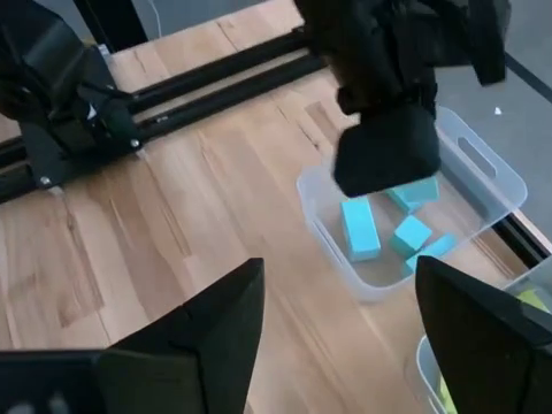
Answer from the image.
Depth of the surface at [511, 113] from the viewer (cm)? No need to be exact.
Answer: 158
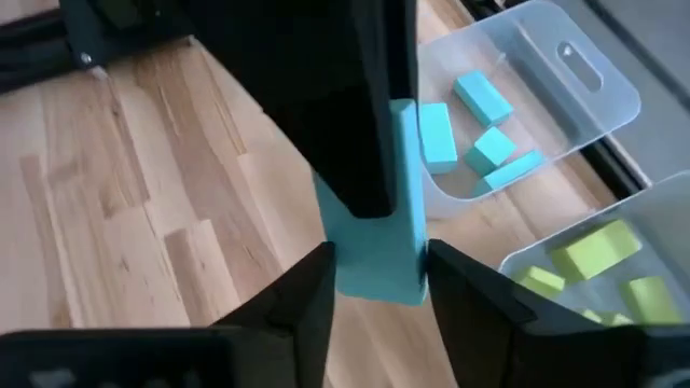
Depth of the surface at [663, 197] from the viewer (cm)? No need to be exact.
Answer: 29
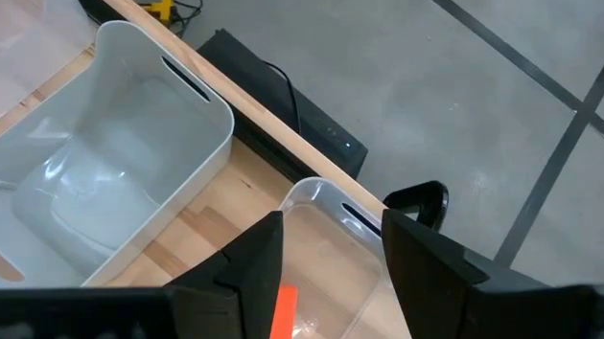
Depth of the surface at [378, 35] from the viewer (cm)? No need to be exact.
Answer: 142
